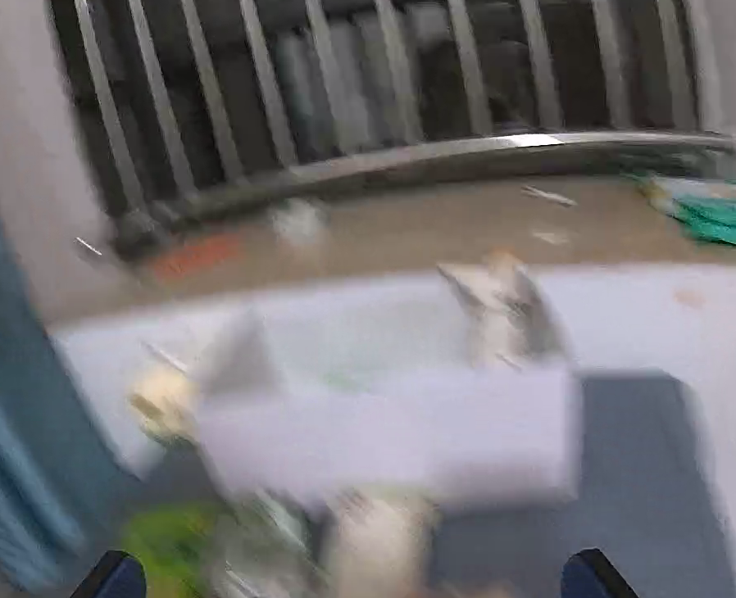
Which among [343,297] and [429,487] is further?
[343,297]

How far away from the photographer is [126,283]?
2.766ft

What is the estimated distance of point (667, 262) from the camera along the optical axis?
47.0 centimetres

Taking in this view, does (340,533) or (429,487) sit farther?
(429,487)

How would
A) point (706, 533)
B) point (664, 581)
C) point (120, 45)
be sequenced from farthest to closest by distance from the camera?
point (120, 45) → point (706, 533) → point (664, 581)

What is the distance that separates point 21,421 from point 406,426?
0.621 metres

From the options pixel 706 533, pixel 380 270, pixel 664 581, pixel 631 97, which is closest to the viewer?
pixel 664 581

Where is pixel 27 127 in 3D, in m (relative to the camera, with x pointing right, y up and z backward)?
(-0.613, 0.359, -0.749)

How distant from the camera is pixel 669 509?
31.3 cm

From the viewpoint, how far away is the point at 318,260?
66.5cm

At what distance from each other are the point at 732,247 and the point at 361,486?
504 mm

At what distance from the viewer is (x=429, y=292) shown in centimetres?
51.2

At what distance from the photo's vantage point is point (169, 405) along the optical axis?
0.511 meters

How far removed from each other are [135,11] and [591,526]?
1205mm

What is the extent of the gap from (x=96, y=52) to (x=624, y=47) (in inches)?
41.53

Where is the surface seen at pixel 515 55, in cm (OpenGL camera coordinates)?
(26.3, 45.4, -81.5)

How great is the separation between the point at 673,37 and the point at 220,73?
90.0cm

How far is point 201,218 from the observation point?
1.192 metres

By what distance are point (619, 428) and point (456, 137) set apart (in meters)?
0.649

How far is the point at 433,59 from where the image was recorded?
860 mm

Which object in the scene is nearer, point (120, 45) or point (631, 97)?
point (631, 97)

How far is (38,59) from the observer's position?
76.5 cm

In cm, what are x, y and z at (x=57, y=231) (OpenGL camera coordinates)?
(-57.2, 15.6, -81.8)
